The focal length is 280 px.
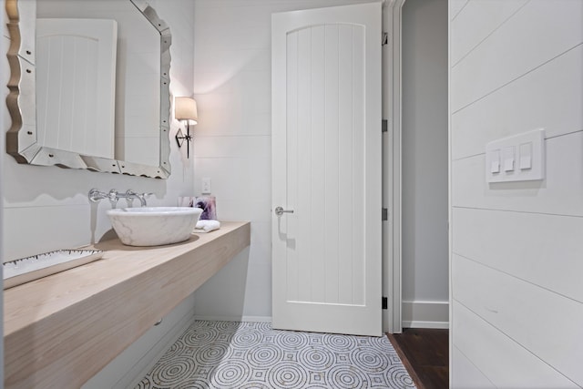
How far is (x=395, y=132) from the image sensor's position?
6.36ft

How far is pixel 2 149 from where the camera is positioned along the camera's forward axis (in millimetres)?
356

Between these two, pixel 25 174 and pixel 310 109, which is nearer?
pixel 25 174

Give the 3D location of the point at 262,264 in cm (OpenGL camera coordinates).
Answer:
(-22, -54, -213)

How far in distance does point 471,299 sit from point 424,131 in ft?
4.89

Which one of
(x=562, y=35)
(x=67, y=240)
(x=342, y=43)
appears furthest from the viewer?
(x=342, y=43)

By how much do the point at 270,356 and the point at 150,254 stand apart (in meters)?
1.05

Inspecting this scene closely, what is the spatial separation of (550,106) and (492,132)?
18 cm

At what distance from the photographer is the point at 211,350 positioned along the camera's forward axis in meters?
1.74

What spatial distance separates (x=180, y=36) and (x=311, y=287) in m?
2.03

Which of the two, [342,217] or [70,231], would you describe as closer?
[70,231]

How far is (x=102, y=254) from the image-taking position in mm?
1010

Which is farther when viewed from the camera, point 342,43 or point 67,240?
point 342,43

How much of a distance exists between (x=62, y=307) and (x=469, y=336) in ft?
3.60

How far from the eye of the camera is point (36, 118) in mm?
955

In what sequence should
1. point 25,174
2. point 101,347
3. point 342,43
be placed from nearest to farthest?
1. point 101,347
2. point 25,174
3. point 342,43

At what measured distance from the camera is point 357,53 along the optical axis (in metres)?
1.91

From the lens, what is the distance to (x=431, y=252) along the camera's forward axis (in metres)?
2.04

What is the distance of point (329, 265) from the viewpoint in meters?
1.94

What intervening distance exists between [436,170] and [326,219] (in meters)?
0.90

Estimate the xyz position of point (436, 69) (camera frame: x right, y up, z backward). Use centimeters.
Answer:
(107, 92, -202)

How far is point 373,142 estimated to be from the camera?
74.5 inches

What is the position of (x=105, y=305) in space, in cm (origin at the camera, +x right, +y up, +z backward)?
(-47, -28, -70)
